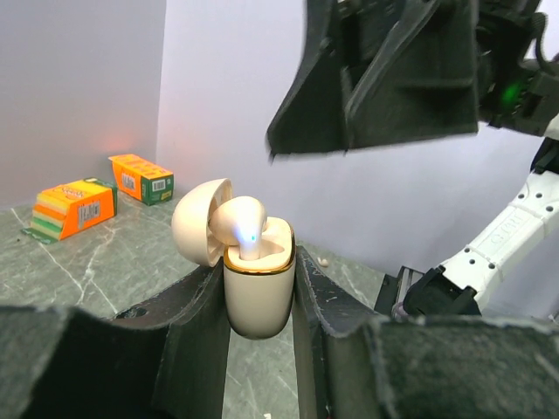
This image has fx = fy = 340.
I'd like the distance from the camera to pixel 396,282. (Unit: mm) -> 724
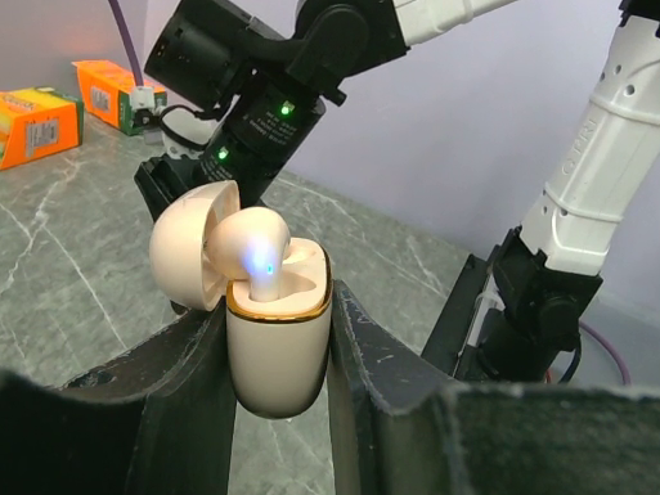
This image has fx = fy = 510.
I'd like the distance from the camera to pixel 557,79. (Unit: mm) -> 656
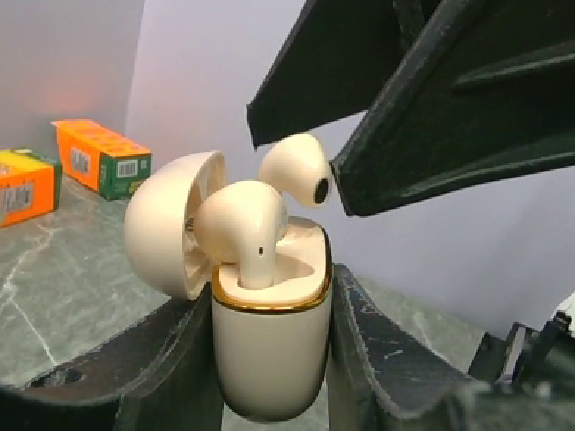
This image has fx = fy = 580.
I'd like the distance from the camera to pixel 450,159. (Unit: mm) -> 130
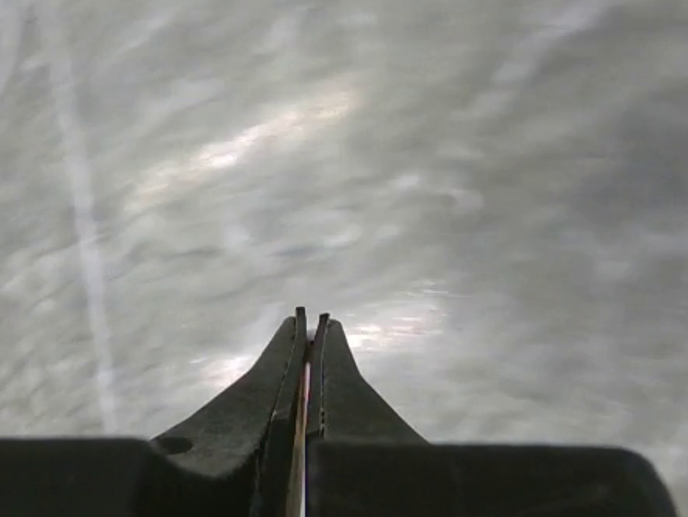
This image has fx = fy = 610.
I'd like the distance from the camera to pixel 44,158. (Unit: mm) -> 247
